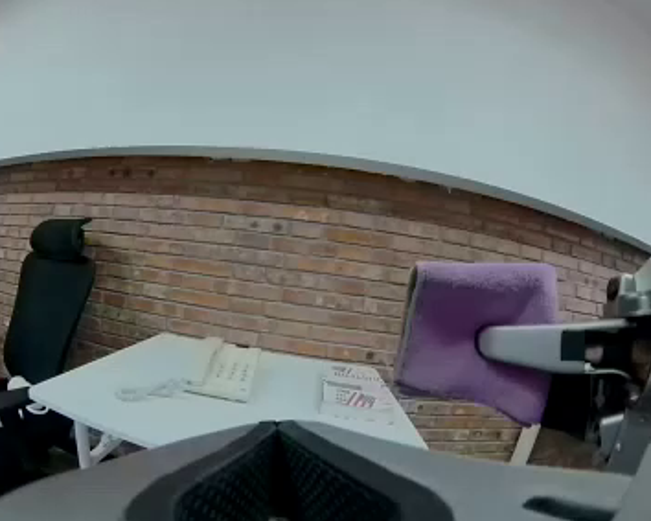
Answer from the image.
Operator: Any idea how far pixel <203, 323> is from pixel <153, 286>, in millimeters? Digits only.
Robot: 249
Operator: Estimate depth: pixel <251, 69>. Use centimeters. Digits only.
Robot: 86.0
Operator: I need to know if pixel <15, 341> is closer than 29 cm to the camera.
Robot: no
